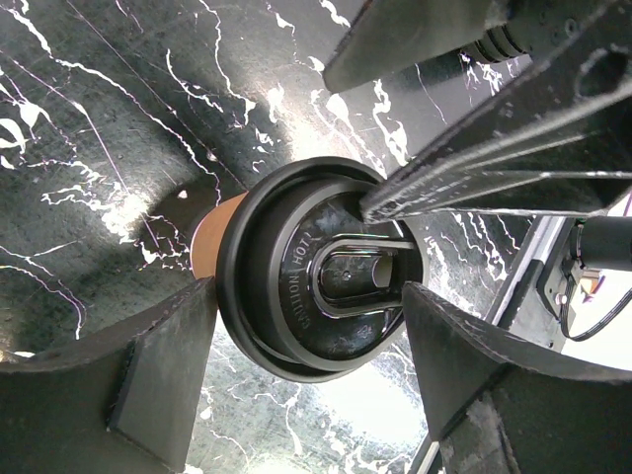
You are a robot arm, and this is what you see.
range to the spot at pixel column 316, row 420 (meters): 0.268
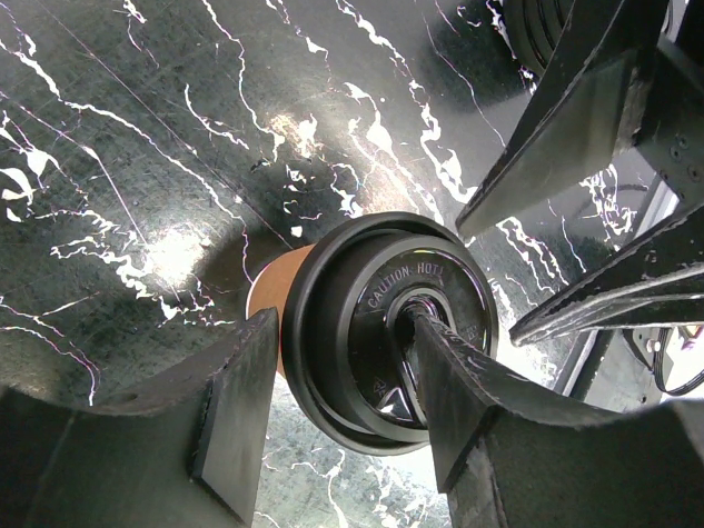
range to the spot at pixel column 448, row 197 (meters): 0.294
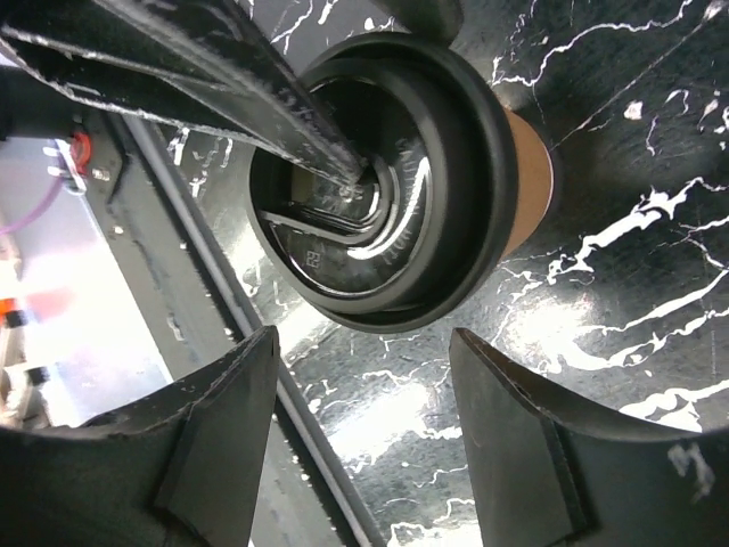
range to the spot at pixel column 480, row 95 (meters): 0.105
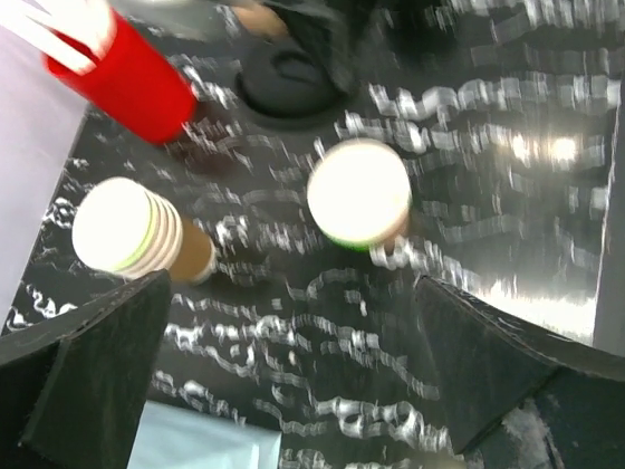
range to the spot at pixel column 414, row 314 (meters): 0.422
